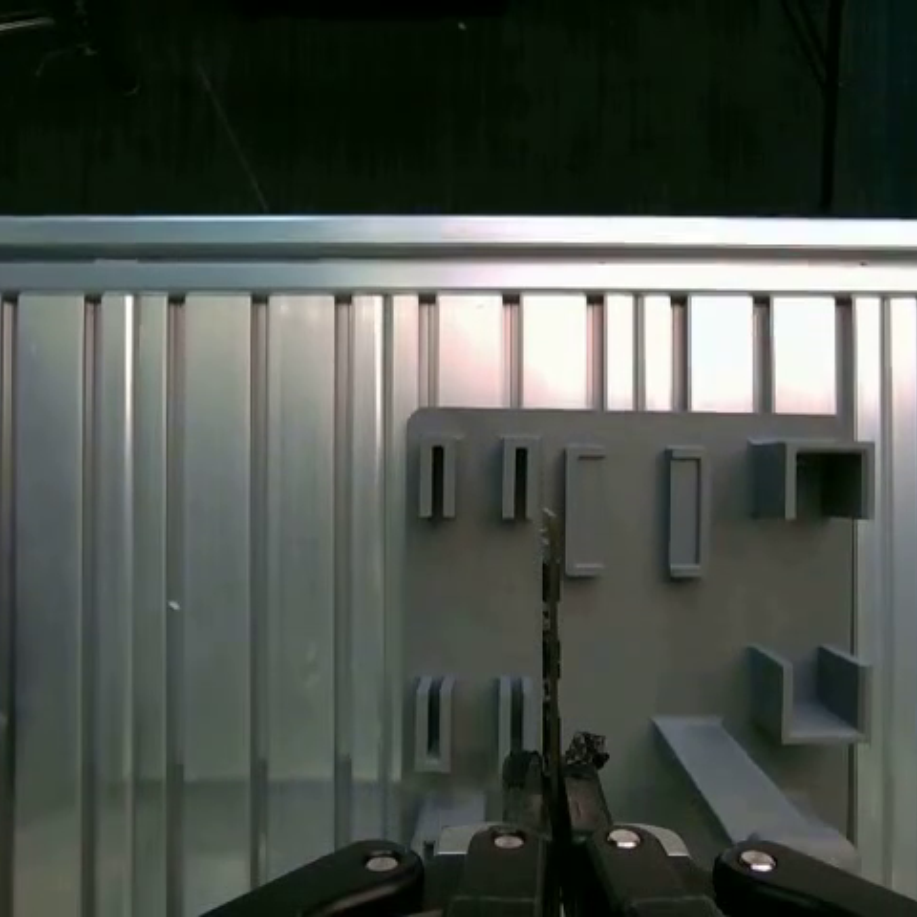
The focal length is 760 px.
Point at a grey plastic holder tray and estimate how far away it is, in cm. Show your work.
Pixel: (707, 610)
Edges: (403, 630), (846, 641)
Size in the image = sqrt((846 - 403)**2 + (641 - 630)**2) = 443 px
Physical size ~ 20.5 cm
Depth = focal length * physical size / size in the image = 760 * 20.5 / 443 = 35.2 cm
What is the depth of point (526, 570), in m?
0.347
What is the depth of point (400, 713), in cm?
35.2
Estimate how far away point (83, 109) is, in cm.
111.5
